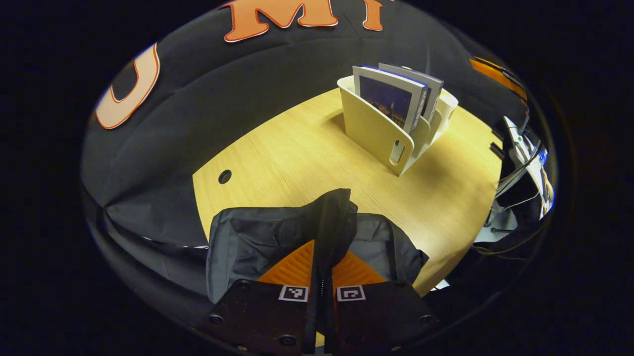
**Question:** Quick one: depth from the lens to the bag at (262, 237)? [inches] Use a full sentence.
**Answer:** The bag at (262, 237) is at a depth of 12.0 in.

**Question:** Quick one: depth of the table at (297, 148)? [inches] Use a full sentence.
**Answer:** The table at (297, 148) is at a depth of 18.7 in.

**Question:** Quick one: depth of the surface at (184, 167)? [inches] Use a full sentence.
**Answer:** The surface at (184, 167) is at a depth of 18.5 in.

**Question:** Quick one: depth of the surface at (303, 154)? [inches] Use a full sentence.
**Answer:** The surface at (303, 154) is at a depth of 18.0 in.

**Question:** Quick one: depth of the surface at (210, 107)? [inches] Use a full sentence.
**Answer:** The surface at (210, 107) is at a depth of 14.4 in.

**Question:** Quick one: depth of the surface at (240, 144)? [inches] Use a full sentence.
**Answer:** The surface at (240, 144) is at a depth of 21.5 in.

